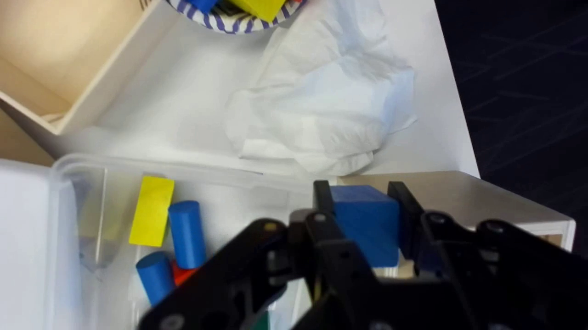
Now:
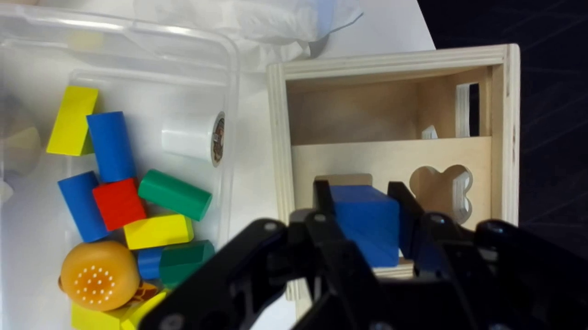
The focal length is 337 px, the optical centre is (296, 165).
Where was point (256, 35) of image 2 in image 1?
[337, 154]
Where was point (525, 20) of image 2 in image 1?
[510, 47]
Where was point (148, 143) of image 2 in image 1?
[216, 226]
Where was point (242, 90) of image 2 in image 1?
[306, 183]
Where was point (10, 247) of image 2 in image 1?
out of view
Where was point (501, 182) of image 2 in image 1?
hidden
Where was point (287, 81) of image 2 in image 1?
hidden
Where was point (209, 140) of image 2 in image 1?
hidden
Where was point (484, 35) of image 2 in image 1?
[473, 58]
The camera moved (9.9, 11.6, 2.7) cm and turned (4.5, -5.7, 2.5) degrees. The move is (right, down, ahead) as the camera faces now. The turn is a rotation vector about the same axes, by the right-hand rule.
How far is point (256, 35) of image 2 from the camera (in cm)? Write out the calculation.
In image 1: (337, 154)
Lens distortion: small
Without the rotation = (337, 154) rotated by (-4.5, 5.7, -2.5) degrees = (372, 178)
Parallax in y = 178 - 35 = 143 px
Pixels from centre = 178 - 165 = 13 px
Depth = (focal length * move down - pixels from centre * move ahead) / parallax = (337 * 11.6 - 13 * 2.7) / 143 = (3909.2 - 35.1) / 143 = 3874.1 / 143 = 27.1 cm
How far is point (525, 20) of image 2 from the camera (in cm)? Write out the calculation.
In image 1: (510, 47)
Lens distortion: small
Without the rotation = (510, 47) rotated by (-4.5, 5.7, -2.5) degrees = (549, 59)
Parallax in y = 59 - 20 = 39 px
Pixels from centre = 59 - 165 = -106 px
Depth = (focal length * move down - pixels from centre * move ahead) / parallax = (337 * 11.6 - (-106) * 2.7) / 39 = (3909.2 - (-286.2)) / 39 = 4195.4 / 39 = 107.6 cm
